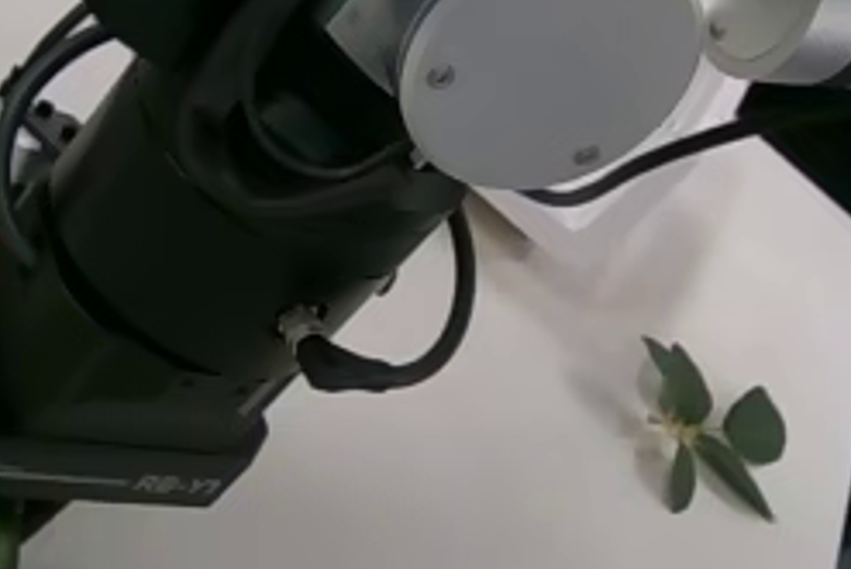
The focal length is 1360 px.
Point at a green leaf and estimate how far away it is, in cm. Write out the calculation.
Pixel: (756, 425)
Endpoints: (738, 402), (776, 460)
Size in the image = sqrt((776 - 738)**2 + (460 - 402)**2) = 69 px
True size ~ 3.9 cm
Distance = focal length * true size / size in the image = 1360 * 3.9 / 69 = 76.9 cm
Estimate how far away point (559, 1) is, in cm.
27.1
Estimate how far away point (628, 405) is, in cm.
71.7
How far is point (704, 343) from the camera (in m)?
0.810
